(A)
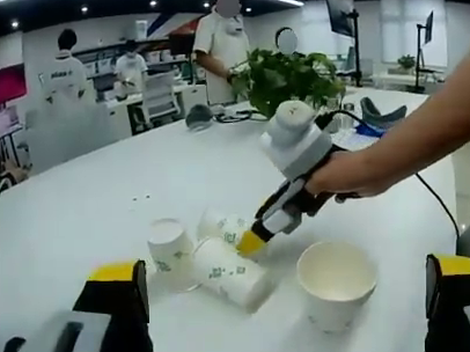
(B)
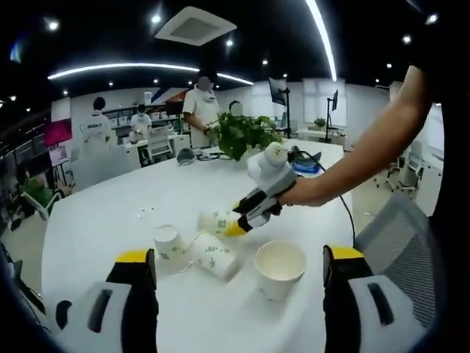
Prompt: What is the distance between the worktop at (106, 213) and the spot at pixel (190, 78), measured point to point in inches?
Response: 238.8 in.

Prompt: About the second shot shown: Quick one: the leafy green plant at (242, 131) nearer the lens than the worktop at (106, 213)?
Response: No.

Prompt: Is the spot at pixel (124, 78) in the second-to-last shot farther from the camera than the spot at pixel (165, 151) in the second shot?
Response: Yes.

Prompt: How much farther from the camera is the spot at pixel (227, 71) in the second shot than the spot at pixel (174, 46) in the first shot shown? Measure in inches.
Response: 40.3 in.

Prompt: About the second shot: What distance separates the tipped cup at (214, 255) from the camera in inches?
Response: 10.0 in.

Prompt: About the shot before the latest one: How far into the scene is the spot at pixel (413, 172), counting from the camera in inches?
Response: 8.2 in.

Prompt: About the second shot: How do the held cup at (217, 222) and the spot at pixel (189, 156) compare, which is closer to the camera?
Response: The held cup at (217, 222).

